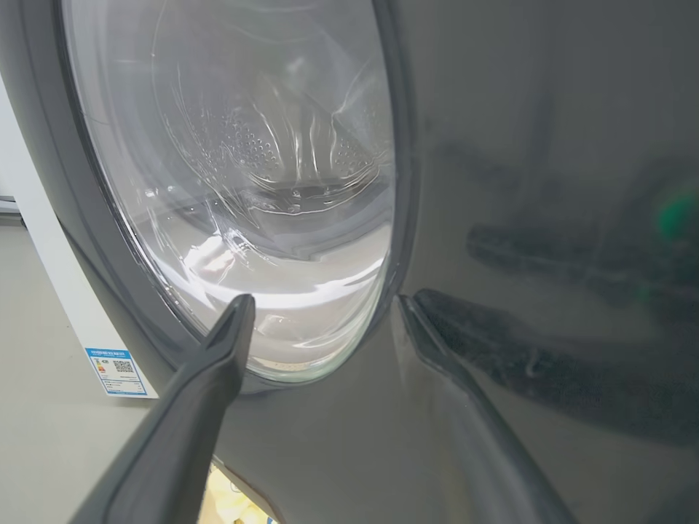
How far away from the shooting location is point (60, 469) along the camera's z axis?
46.2 cm

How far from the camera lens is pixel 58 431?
0.506 metres

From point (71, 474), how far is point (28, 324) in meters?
0.384

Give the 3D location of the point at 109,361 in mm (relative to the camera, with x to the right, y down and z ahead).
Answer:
(-341, 142, 486)

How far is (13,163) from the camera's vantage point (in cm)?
32.1

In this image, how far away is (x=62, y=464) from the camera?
468 millimetres

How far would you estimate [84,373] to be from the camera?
593mm

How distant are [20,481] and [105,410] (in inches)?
5.13

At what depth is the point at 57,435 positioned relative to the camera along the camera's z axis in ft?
1.642

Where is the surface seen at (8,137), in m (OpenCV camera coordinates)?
(-0.324, -0.119, 0.305)

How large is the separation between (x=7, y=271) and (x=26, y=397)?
45.9 cm

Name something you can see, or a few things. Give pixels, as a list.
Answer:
- door window [243, 183]

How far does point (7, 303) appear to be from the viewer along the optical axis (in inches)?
28.35

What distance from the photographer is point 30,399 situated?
0.542m

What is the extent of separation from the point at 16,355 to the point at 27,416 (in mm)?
159
